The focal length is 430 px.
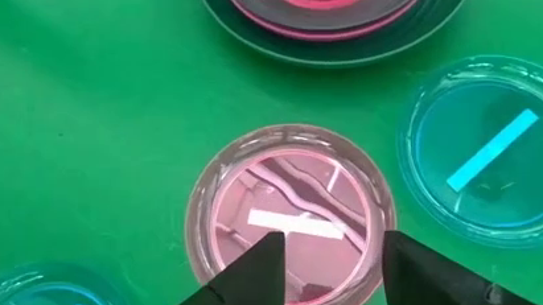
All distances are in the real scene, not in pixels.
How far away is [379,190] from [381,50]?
114 millimetres

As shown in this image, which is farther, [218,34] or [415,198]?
[218,34]

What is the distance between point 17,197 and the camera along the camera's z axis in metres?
0.368

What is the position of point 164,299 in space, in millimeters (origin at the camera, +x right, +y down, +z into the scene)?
(-81, 112, 323)

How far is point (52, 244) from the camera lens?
349mm

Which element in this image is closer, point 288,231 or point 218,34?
point 288,231

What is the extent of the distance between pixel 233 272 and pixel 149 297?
0.902ft

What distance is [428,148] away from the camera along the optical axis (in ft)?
1.126

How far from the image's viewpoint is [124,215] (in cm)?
35.1

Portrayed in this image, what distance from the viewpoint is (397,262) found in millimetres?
90

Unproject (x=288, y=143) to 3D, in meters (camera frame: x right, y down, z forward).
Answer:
(0.015, -0.007, 0.359)

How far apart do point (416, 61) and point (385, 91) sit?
0.042 metres

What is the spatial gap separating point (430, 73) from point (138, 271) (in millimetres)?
293

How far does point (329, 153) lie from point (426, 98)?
3.79 inches

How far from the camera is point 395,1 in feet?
1.178

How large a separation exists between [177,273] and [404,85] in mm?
245

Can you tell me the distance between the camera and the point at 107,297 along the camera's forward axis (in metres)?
0.328

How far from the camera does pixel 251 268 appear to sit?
0.264 feet

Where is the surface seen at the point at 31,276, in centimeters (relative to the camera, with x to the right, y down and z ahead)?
(-19.0, 9.9, 34.1)

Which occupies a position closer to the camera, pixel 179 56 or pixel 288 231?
pixel 288 231

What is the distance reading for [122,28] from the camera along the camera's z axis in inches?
16.67
